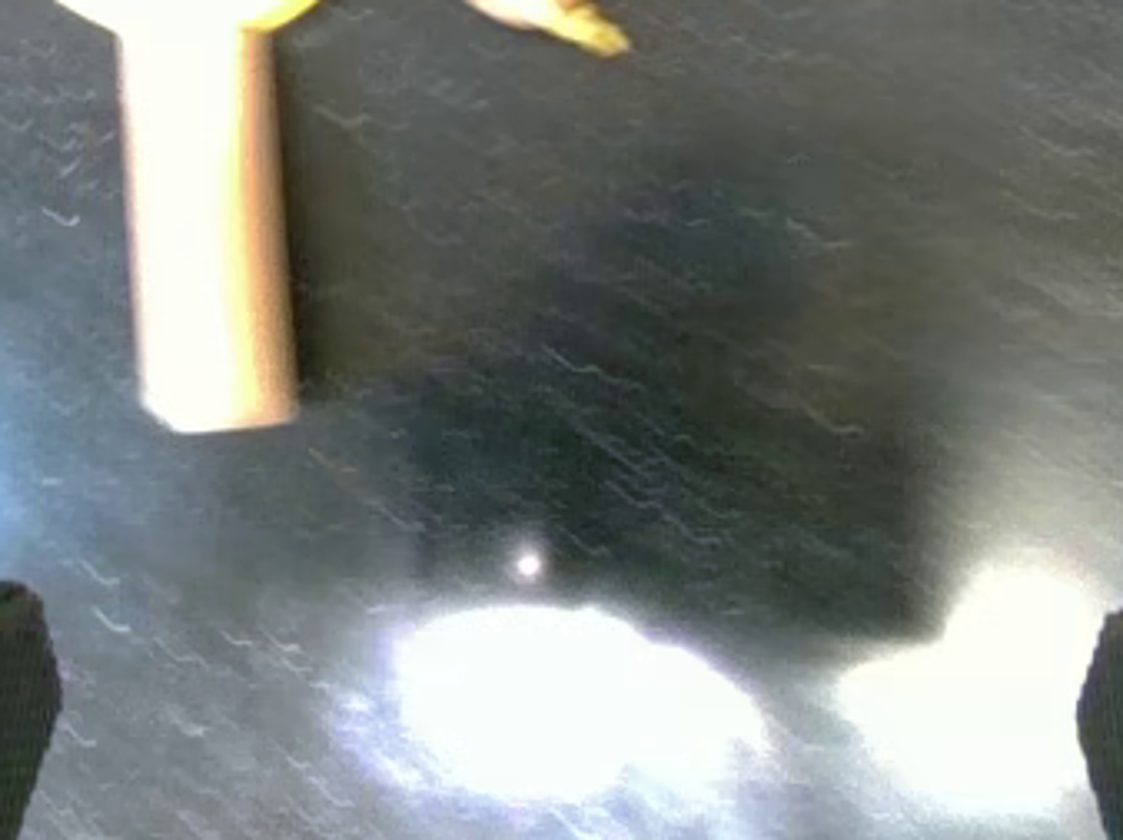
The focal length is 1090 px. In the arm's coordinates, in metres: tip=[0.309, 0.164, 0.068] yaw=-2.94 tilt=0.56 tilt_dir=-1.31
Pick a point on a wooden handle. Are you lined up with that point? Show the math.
Wooden handle: at (194, 78)
Going straight down, the gripper lands at: (627, 465)
Error right in the image ≈ -0.060 m
Error up in the image ≈ 0.056 m
Image right, in the arm's axes = (cos(yaw), sin(yaw)) = (cos(-2.94), sin(-2.94)) = (-0.980, -0.200)
Image up, in the arm's axes = (-sin(yaw), cos(yaw)) = (0.200, -0.980)
Move = error right × image right + error up × image up = -0.060 × (-0.980, -0.200) + 0.056 × (0.200, -0.980) = (0.070, -0.043) m
Target = tip + move = (0.309, 0.164) + (0.070, -0.043) = (0.379, 0.121) m
Length of the move = √(0.070² + (-0.043)²) = 0.082 m
Lined up (within 0.02 m)? 0.082 ≥ 0.02, so no
